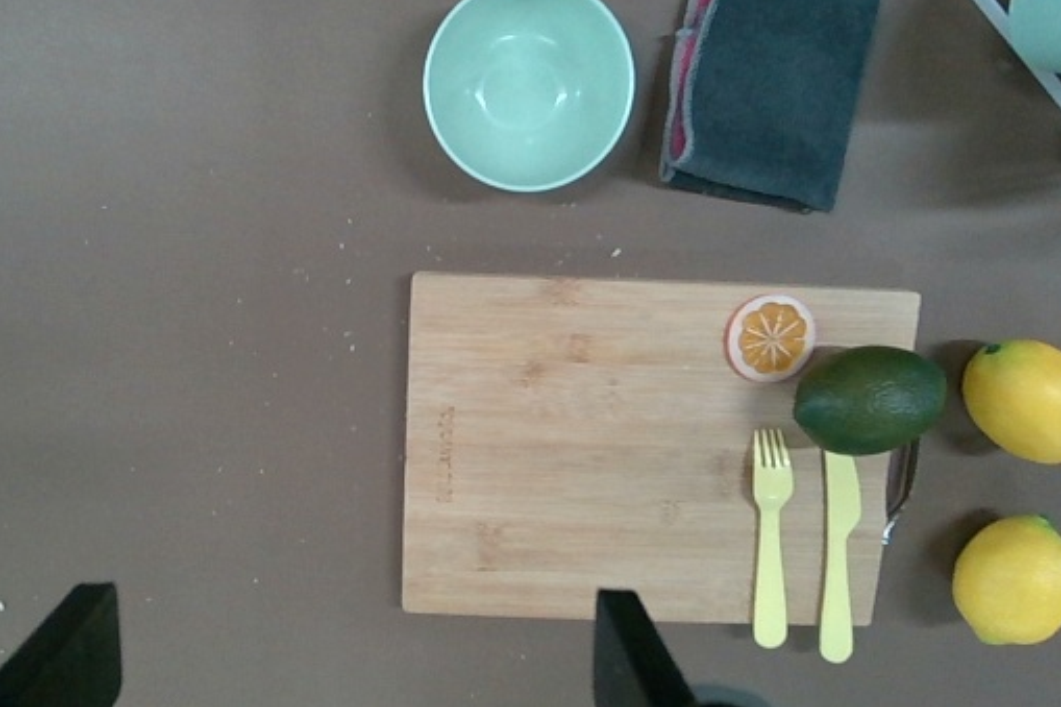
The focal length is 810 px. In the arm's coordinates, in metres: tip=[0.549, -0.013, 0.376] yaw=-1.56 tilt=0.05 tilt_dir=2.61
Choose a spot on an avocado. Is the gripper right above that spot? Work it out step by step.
Avocado: at (868, 399)
Going straight down, the gripper lands at: (410, 314)
Gap right in the picture: about 0.269 m
Gap up in the picture: about -0.040 m
Picture right, in the arm's axes = (cos(yaw), sin(yaw)) = (cos(-1.56), sin(-1.56)) = (0.011, -1.000)
Picture up, in the arm's axes = (-sin(yaw), cos(yaw)) = (1.000, 0.011)
Move = gap right * picture right + gap up * picture up = 0.269 * (0.011, -1.000) + (-0.040) * (1.000, 0.011) = (-0.037, -0.269) m
Goal = tip + move = (0.549, -0.013) + (-0.037, -0.269) = (0.512, -0.282) m
Length of the move = sqrt((-0.037)^2 + (-0.269)^2) = 0.272 m
Lined up (within 0.02 m)? 0.272 >= 0.02, so no
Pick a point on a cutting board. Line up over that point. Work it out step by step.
Cutting board: at (582, 416)
Going straight down, the gripper lands at: (410, 314)
Gap right in the picture: about 0.113 m
Gap up in the picture: about -0.066 m
Picture right, in the arm's axes = (cos(yaw), sin(yaw)) = (cos(-1.56), sin(-1.56)) = (0.011, -1.000)
Picture up, in the arm's axes = (-sin(yaw), cos(yaw)) = (1.000, 0.011)
Move = gap right * picture right + gap up * picture up = 0.113 * (0.011, -1.000) + (-0.066) * (1.000, 0.011) = (-0.065, -0.114) m
Goal = tip + move = (0.549, -0.013) + (-0.065, -0.114) = (0.484, -0.127) m
Length of the move = sqrt((-0.065)^2 + (-0.114)^2) = 0.131 m
Lined up before the move (within 0.02 m)? 0.131 >= 0.02, so no
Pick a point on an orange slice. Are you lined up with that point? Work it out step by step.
Orange slice: at (772, 330)
Going straight down, the gripper lands at: (410, 314)
Gap right in the picture: about 0.232 m
Gap up in the picture: about -0.009 m
Picture right, in the arm's axes = (cos(yaw), sin(yaw)) = (cos(-1.56), sin(-1.56)) = (0.011, -1.000)
Picture up, in the arm's axes = (-sin(yaw), cos(yaw)) = (1.000, 0.011)
Move = gap right * picture right + gap up * picture up = 0.232 * (0.011, -1.000) + (-0.009) * (1.000, 0.011) = (-0.006, -0.232) m
Goal = tip + move = (0.549, -0.013) + (-0.006, -0.232) = (0.543, -0.245) m
Length of the move = sqrt((-0.006)^2 + (-0.232)^2) = 0.232 m
Lined up (within 0.02 m)? 0.232 >= 0.02, so no
